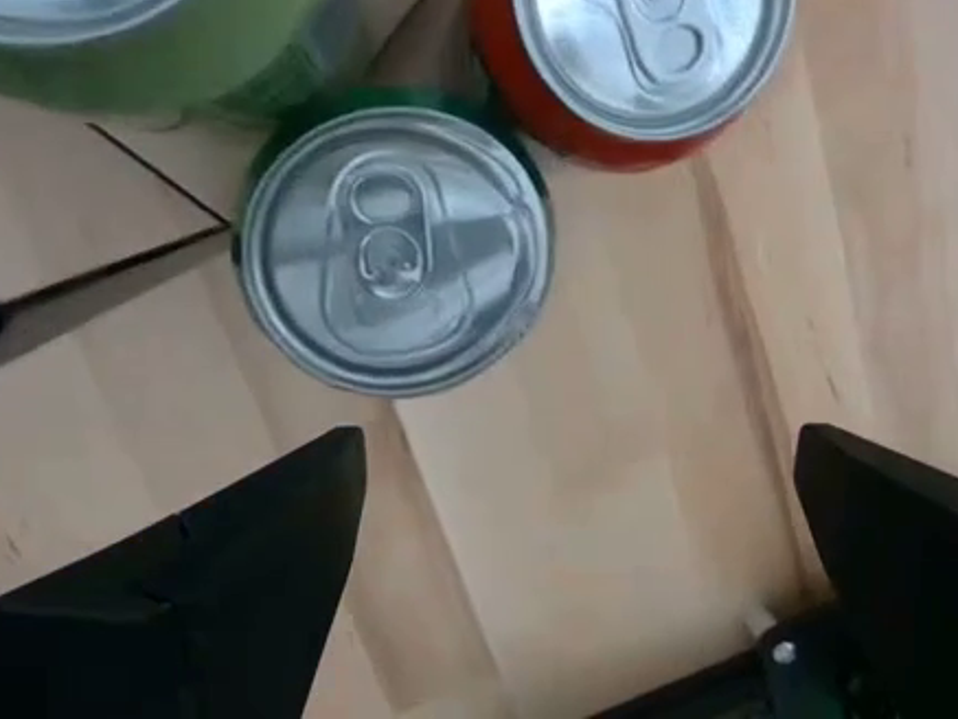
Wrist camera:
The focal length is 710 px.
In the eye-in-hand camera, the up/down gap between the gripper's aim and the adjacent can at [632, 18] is 0.063 m up.
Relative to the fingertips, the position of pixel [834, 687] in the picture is lower.
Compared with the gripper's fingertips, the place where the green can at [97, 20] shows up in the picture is higher.
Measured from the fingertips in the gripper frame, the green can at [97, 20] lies 0.057 m left, 0.060 m up and 0.013 m back.
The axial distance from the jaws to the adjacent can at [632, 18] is 0.042 m.
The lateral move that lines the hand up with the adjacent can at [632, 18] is 0.009 m right.
